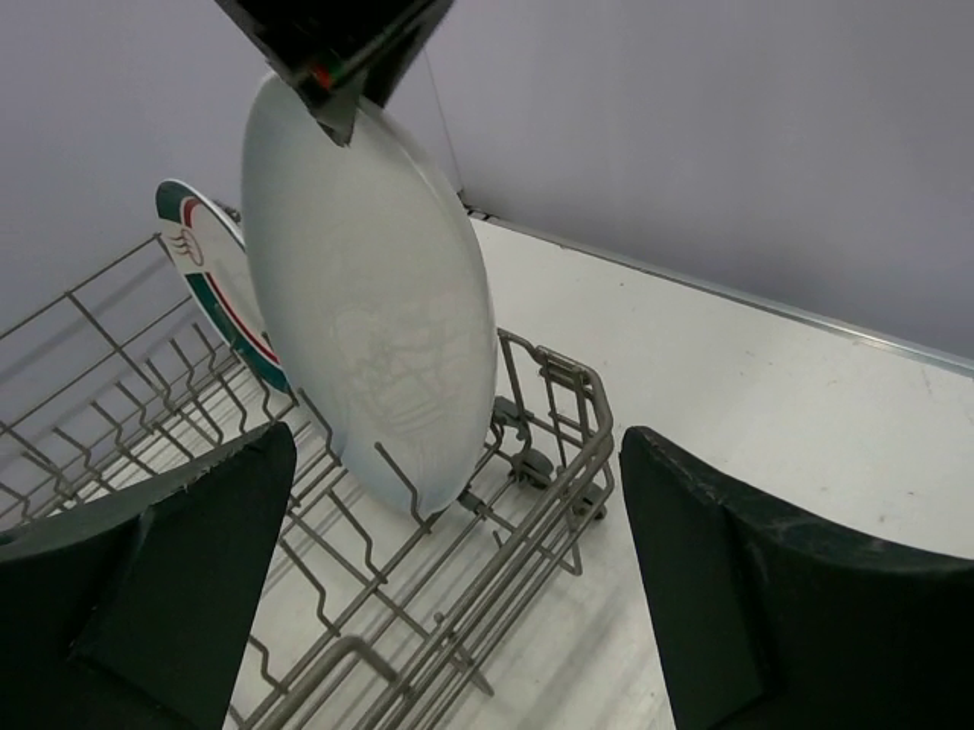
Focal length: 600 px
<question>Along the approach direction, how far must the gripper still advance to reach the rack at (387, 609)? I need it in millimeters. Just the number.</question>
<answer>53</answer>
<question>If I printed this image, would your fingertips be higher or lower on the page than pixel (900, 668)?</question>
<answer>higher</answer>
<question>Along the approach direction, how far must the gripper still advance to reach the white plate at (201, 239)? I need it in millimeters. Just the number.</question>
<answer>311</answer>
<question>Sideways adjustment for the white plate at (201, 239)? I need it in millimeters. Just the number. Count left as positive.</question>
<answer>223</answer>
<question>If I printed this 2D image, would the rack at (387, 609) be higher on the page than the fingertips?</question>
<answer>no</answer>
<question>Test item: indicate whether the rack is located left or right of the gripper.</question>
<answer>left</answer>
